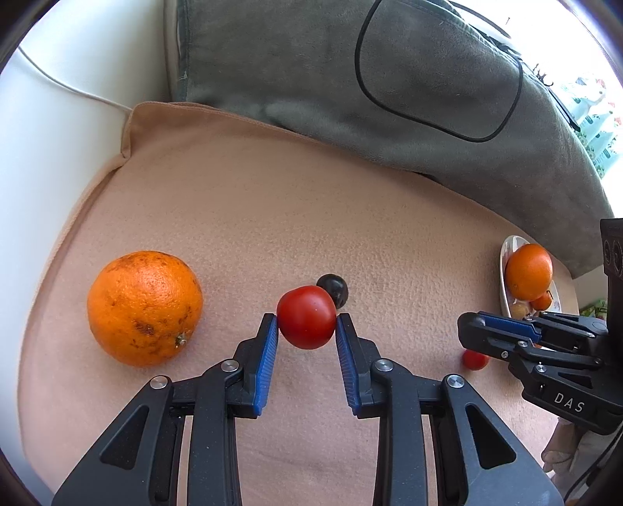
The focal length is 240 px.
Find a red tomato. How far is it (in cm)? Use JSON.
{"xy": [307, 311], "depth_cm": 11.2}
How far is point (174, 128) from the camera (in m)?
0.200
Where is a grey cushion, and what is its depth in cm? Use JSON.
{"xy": [389, 78], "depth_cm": 15.5}
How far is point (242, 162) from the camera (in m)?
0.210
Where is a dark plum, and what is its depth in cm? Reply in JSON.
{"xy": [336, 289], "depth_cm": 15.7}
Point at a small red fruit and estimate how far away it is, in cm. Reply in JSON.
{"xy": [475, 359], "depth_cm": 15.3}
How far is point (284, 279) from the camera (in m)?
0.171
